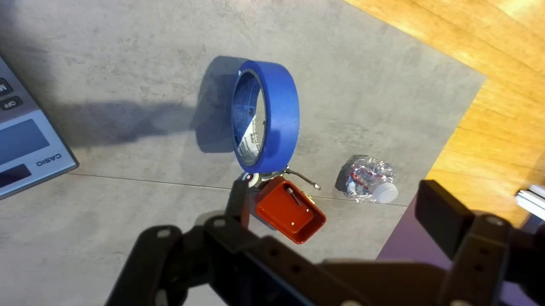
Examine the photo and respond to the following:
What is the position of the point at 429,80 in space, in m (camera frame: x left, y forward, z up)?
(-0.192, 0.389, 0.093)

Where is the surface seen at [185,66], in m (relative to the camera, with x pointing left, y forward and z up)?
(0.078, 0.272, 0.077)

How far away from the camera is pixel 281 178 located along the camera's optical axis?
331mm

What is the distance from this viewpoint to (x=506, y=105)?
174.4cm

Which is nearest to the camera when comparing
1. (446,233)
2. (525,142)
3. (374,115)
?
(446,233)

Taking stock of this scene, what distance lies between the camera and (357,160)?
0.40 m

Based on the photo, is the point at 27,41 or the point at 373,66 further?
the point at 373,66

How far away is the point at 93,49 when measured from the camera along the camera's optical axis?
240 millimetres

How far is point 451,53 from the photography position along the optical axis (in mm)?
1403

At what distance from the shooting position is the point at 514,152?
2016 millimetres

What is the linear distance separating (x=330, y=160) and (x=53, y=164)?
0.929 feet

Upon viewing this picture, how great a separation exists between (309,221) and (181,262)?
0.982ft

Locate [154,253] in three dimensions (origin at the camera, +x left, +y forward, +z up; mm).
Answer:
(37, 97, -31)

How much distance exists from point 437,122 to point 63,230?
1.520 feet

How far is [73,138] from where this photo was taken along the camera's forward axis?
0.869 feet

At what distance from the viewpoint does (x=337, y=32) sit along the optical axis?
0.31 metres

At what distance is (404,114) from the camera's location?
40.2cm

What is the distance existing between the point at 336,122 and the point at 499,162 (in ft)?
7.03

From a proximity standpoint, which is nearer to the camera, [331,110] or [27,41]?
[27,41]

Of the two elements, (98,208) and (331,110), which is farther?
(331,110)

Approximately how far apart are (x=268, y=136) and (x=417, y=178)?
1.110 ft

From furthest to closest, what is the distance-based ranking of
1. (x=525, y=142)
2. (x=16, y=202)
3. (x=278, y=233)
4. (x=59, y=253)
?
(x=525, y=142), (x=278, y=233), (x=59, y=253), (x=16, y=202)

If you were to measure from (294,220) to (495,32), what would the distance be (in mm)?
1588
